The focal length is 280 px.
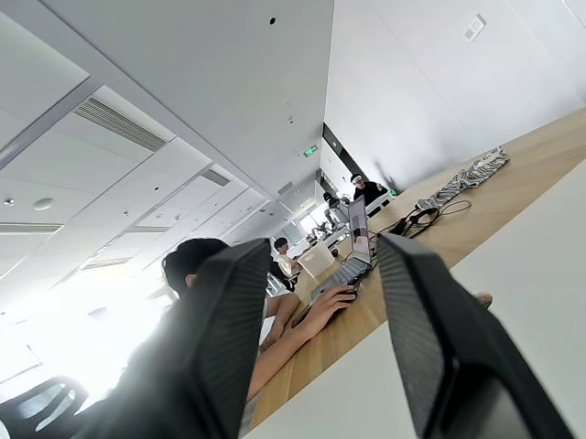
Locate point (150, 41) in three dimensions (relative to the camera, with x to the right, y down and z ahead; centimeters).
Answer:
(-76.3, -95.2, 137.0)

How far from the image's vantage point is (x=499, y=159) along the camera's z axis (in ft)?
3.005

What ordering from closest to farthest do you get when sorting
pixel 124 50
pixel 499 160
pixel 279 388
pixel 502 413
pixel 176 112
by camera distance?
pixel 502 413
pixel 279 388
pixel 499 160
pixel 124 50
pixel 176 112

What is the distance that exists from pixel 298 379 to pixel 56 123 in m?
1.830

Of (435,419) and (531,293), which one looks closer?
(435,419)

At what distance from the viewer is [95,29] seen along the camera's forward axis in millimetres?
1178

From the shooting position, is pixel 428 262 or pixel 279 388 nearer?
pixel 428 262

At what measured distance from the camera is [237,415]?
2.73 inches

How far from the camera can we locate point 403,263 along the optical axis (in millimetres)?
73

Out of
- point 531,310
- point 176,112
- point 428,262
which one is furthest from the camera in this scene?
point 176,112

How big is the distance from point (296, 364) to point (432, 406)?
23.68 inches

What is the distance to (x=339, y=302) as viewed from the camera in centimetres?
71.7

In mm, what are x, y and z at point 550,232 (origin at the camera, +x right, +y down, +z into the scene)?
(338, -1, 379)

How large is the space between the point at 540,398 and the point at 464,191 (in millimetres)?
994

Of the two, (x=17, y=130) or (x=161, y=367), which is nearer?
(x=161, y=367)

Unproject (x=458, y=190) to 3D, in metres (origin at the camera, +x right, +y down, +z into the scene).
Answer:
(0.523, -0.146, 0.946)

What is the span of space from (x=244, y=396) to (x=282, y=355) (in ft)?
2.089

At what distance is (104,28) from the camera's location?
3.935 ft

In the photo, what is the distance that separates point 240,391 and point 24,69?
1.797 m

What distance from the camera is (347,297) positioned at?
2.358 ft

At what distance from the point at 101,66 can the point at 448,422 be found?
181.2 centimetres

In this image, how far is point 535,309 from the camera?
0.947ft

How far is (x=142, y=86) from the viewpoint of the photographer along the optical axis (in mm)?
1537
